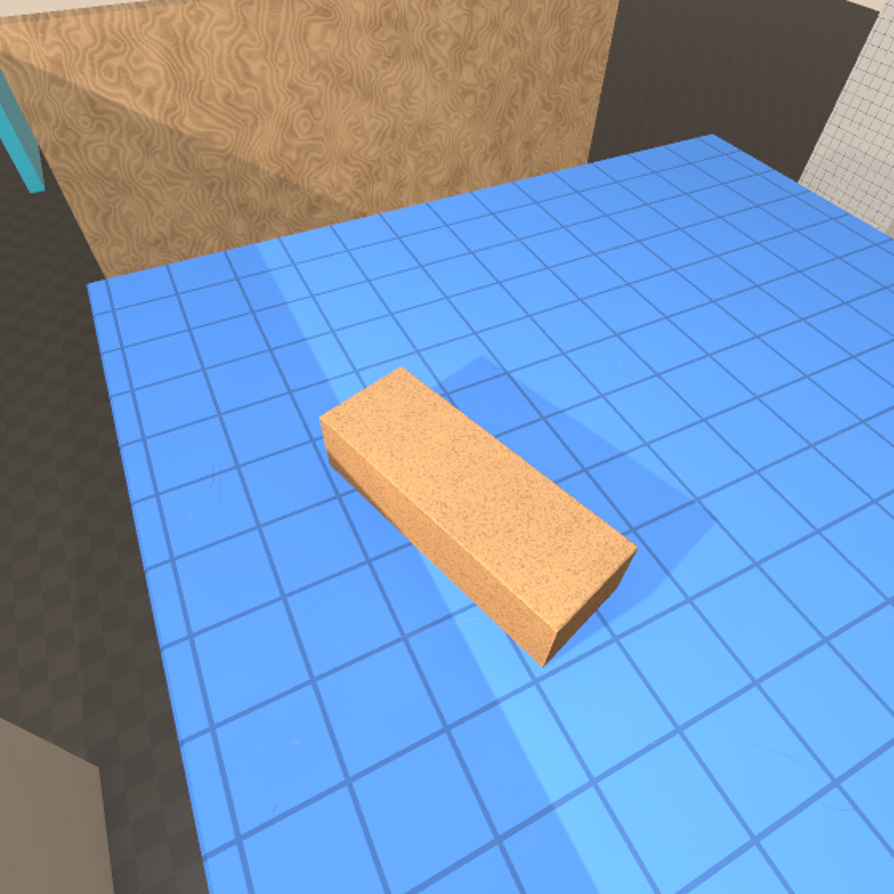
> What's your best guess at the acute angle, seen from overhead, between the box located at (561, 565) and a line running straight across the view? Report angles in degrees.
46°
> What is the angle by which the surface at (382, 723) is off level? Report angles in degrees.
0°
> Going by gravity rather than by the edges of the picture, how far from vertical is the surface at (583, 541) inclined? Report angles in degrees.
90°
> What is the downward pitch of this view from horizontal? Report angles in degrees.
51°
